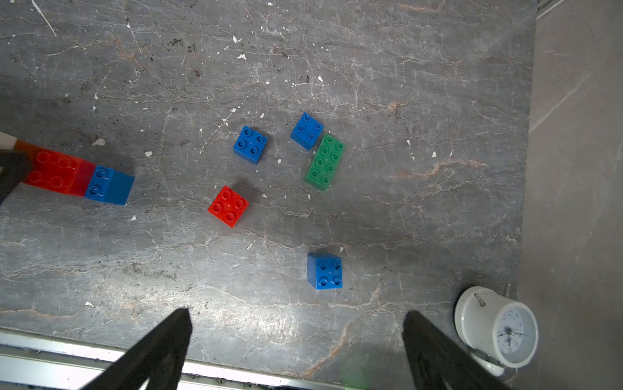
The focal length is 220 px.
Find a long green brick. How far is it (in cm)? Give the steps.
Location: (324, 161)
Endpoints: (315, 186), (336, 138)
Span in the image = √((336 − 315)² + (186 − 138)²) = 52 px
Real span ≈ 6.7 cm
Depth = focal length × real span / span in the image = 220 × 6.7 / 52 = 28.3 cm
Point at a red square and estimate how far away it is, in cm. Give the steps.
Location: (228, 206)
Endpoints: (215, 197), (241, 215)
Span in the image = √((241 − 215)² + (215 − 197)²) = 32 px
Real span ≈ 3.3 cm
Depth = focal length × real span / span in the image = 220 × 3.3 / 32 = 22.7 cm
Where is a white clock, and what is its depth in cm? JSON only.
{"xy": [499, 331], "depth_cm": 27.5}
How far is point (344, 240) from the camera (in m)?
0.298
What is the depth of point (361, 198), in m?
0.310
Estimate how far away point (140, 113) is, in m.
0.263
